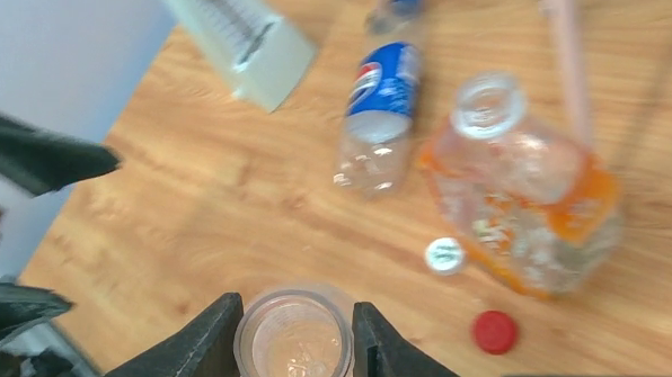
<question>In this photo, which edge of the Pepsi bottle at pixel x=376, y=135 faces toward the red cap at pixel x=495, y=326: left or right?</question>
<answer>right</answer>
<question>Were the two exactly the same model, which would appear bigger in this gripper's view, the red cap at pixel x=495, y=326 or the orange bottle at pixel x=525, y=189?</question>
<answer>the orange bottle</answer>
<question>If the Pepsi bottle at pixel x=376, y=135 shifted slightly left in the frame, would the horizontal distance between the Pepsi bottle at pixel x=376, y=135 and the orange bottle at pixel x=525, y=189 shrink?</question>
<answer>no</answer>
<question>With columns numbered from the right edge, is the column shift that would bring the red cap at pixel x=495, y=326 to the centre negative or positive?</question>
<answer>positive</answer>
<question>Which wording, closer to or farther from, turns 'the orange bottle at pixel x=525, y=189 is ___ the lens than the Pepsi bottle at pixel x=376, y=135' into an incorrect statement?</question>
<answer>farther from</answer>
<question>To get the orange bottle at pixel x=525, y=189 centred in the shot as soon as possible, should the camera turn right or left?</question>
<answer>right</answer>
